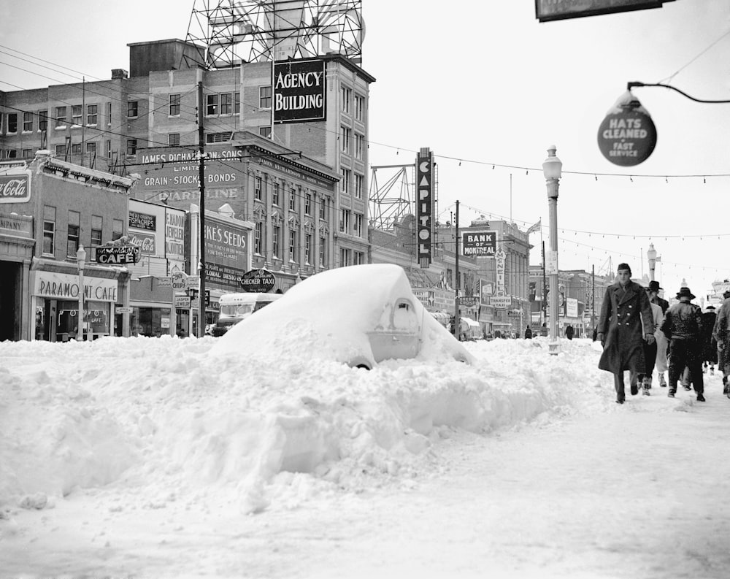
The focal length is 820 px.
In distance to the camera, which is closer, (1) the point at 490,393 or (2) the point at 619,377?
(1) the point at 490,393

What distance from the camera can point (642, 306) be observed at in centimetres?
1195

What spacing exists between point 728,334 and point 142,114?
4865cm

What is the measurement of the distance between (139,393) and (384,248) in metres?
60.8

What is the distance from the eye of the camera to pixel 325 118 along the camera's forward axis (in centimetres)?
3528

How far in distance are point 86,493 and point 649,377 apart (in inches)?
415

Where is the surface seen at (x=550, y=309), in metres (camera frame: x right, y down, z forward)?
(4.89, 0.54, 21.62)

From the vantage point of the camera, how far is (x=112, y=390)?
7.16 m

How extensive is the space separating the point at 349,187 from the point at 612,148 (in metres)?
56.0

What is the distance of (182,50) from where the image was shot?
58.8 meters

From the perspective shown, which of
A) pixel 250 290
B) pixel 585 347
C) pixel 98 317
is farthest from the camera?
pixel 250 290

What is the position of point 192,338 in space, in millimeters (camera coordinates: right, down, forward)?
(-3993, 1131, 19000)

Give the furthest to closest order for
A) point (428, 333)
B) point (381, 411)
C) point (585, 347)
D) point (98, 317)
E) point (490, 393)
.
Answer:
point (98, 317) → point (585, 347) → point (428, 333) → point (490, 393) → point (381, 411)

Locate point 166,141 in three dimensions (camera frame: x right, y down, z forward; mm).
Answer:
(-13361, -9990, 55375)

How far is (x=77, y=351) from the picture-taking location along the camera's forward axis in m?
12.2

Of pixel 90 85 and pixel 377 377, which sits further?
pixel 90 85

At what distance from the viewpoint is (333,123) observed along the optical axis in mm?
60656

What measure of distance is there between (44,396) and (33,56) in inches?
519

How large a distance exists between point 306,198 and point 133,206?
17.3m

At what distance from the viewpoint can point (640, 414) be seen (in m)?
11.1

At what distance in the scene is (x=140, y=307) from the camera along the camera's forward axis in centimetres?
4128

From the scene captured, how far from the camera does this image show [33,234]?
33.8m

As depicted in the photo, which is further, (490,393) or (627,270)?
(627,270)
